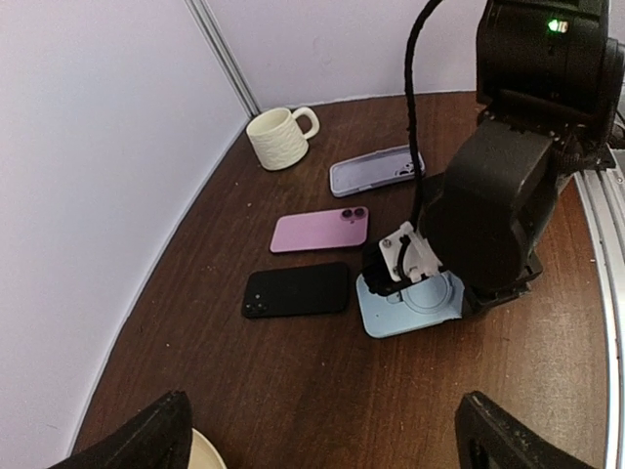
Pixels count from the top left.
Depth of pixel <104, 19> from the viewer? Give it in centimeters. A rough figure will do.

43

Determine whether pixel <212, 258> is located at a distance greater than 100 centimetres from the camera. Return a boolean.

False

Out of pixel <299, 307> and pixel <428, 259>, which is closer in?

pixel <428, 259>

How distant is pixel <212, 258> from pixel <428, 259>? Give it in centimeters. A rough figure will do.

39

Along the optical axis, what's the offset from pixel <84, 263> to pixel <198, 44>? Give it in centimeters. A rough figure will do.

20

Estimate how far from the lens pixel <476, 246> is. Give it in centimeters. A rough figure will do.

15

